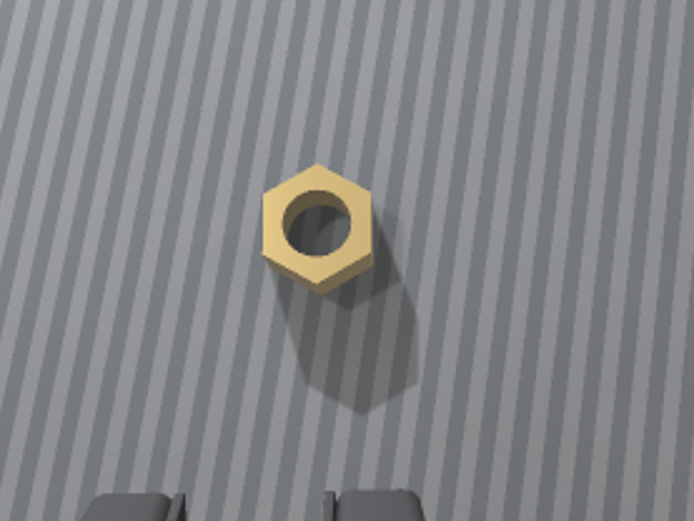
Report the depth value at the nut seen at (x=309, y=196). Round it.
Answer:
42 cm
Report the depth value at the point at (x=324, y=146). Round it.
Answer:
44 cm
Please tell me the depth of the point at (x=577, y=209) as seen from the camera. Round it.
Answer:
43 cm
